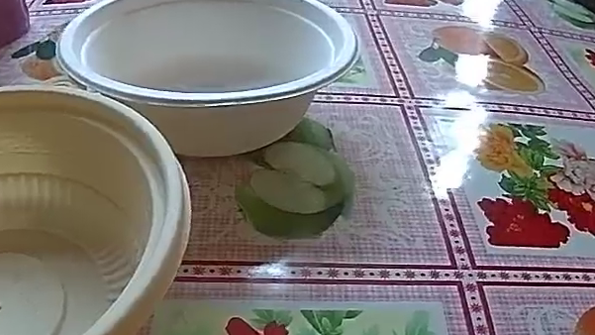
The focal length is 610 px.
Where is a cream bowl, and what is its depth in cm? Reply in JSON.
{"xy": [221, 65], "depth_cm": 30.2}
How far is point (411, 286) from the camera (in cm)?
20.8
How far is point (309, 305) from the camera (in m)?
0.20
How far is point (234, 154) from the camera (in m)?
0.27
